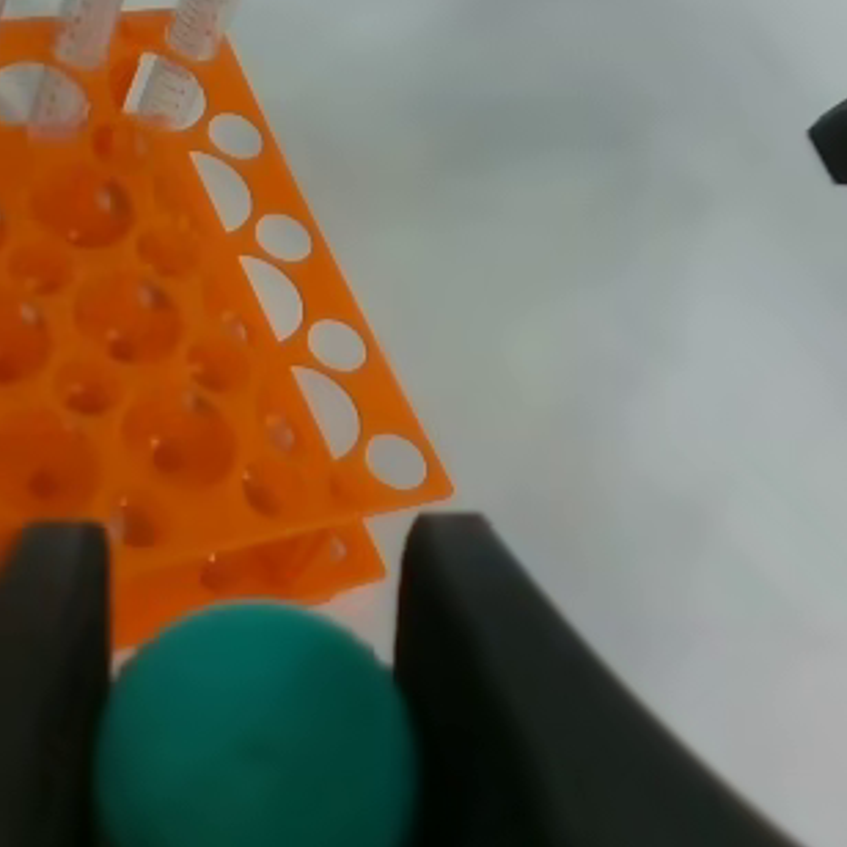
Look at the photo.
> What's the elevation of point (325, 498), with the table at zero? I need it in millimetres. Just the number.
36
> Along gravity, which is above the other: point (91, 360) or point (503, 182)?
point (91, 360)
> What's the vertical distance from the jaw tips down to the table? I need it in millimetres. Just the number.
271
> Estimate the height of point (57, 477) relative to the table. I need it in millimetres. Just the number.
49
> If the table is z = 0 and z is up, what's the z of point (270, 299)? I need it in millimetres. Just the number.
28
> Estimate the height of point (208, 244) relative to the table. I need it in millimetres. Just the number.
40
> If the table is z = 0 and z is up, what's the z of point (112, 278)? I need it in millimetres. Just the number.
44
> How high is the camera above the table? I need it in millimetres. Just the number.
379
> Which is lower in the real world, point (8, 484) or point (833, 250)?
point (833, 250)
